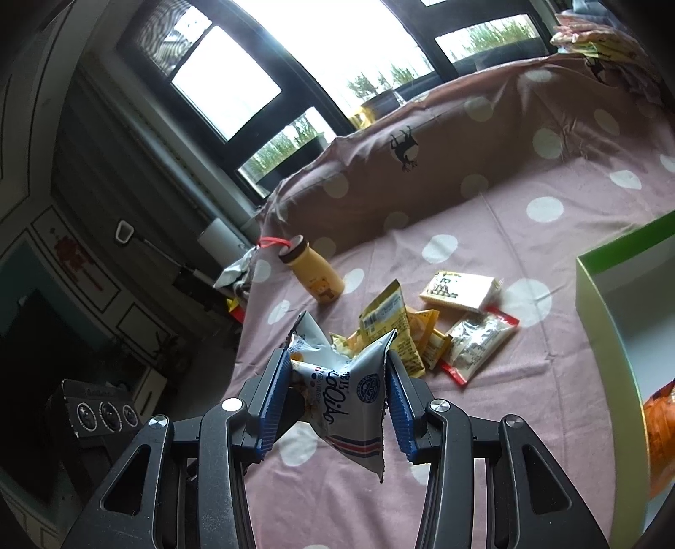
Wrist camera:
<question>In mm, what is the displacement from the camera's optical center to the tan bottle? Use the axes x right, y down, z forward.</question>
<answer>(-37, -29, 480)</answer>
